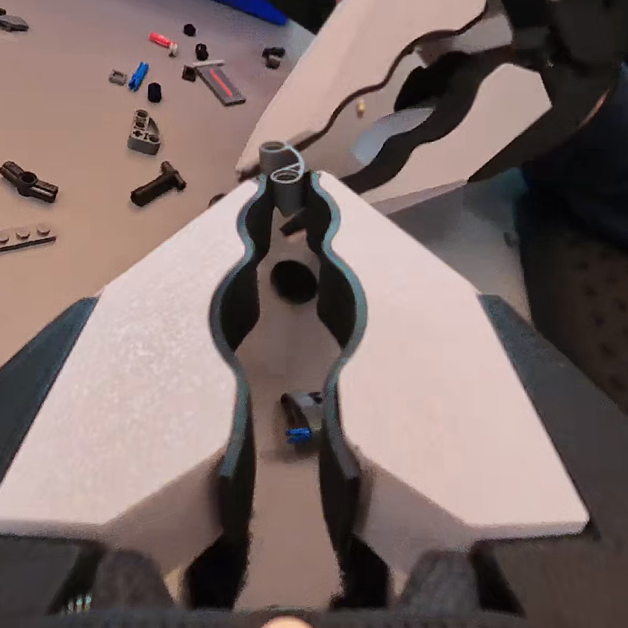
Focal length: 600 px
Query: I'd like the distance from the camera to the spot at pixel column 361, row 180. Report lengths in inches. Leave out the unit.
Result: 7.4
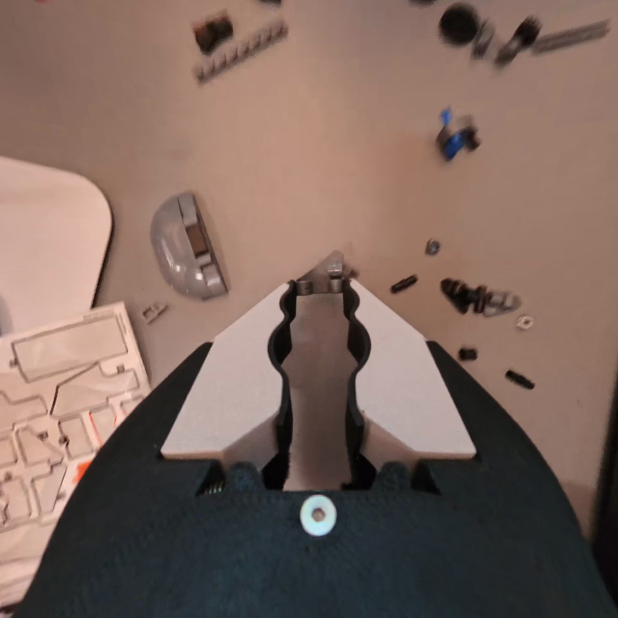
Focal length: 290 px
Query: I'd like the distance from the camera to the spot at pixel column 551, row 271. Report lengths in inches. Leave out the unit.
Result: 7.0
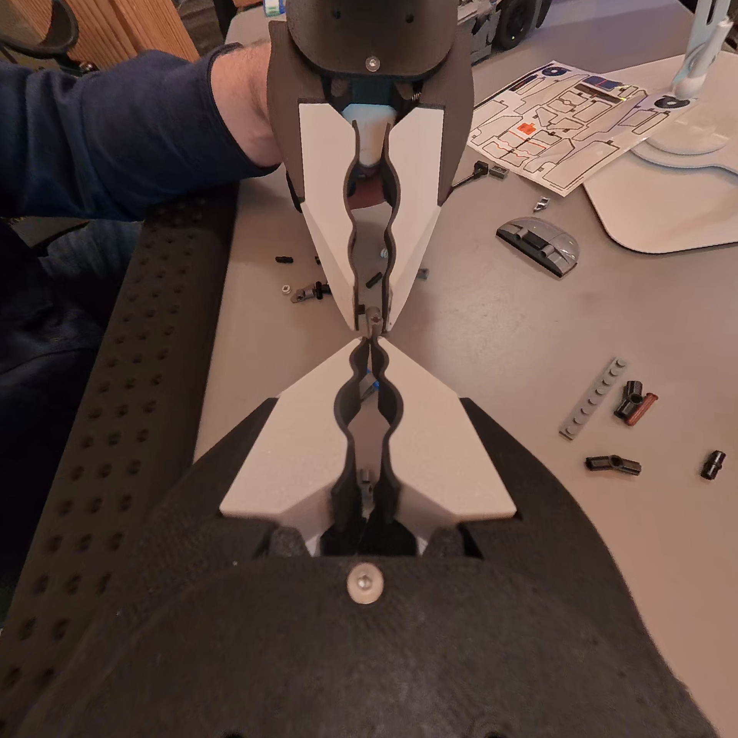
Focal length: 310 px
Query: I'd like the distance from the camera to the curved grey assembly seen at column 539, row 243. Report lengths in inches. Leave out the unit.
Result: 9.2
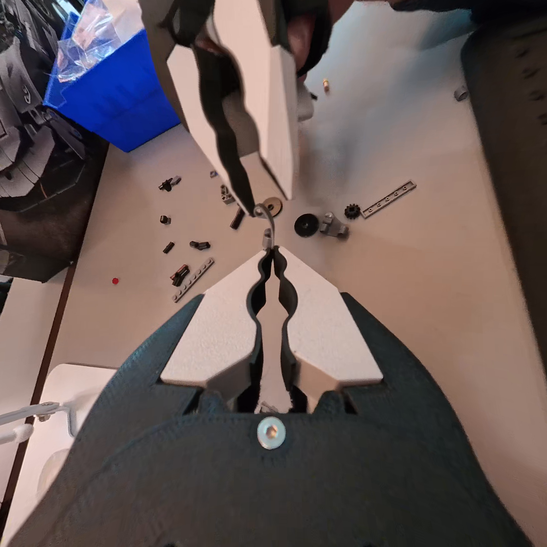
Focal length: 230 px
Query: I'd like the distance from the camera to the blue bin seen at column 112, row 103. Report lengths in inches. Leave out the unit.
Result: 11.9
